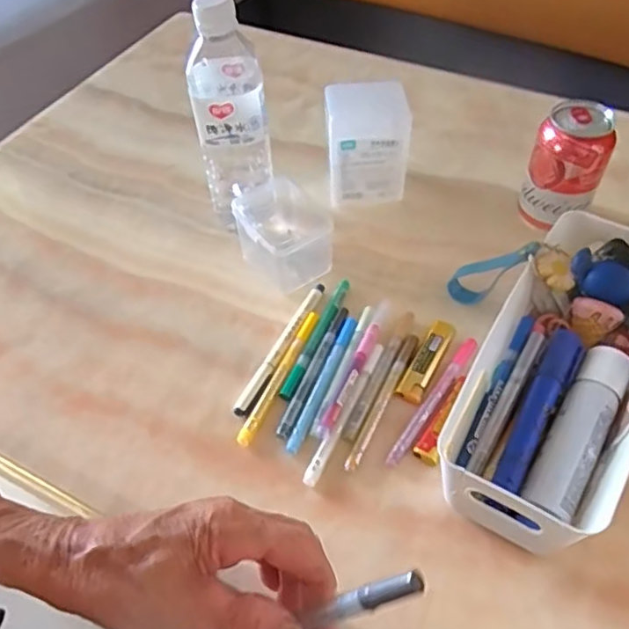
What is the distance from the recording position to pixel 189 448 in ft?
1.519

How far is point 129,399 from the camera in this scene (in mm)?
487

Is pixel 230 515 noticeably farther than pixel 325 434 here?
No

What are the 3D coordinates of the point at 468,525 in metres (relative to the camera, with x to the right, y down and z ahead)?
(0.105, 0.144, 0.419)

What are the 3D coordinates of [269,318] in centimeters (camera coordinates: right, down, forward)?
(-3.9, 0.4, 53.7)

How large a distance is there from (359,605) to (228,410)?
22.9 cm

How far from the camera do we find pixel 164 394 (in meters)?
0.491

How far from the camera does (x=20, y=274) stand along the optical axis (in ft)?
1.935

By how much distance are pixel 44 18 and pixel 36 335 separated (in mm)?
681

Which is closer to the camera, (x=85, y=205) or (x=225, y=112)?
(x=225, y=112)

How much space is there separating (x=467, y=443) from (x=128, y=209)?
42.0 cm

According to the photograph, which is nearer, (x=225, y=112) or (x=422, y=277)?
(x=225, y=112)

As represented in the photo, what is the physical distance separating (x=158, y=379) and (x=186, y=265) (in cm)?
13.5

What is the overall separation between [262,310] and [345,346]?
0.282ft

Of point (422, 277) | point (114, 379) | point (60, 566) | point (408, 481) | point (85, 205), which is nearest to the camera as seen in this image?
point (60, 566)

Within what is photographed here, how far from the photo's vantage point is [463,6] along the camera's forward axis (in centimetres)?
163.6

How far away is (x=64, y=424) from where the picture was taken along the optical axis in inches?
18.80

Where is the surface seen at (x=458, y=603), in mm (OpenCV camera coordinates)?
(91, 182, 387)

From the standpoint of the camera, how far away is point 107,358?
0.512 meters

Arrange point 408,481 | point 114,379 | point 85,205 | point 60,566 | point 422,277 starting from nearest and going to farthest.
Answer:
point 60,566 < point 408,481 < point 114,379 < point 422,277 < point 85,205

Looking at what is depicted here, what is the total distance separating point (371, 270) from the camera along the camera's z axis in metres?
0.570

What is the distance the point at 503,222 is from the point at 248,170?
0.251 m

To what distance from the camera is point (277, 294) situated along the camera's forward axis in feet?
1.816
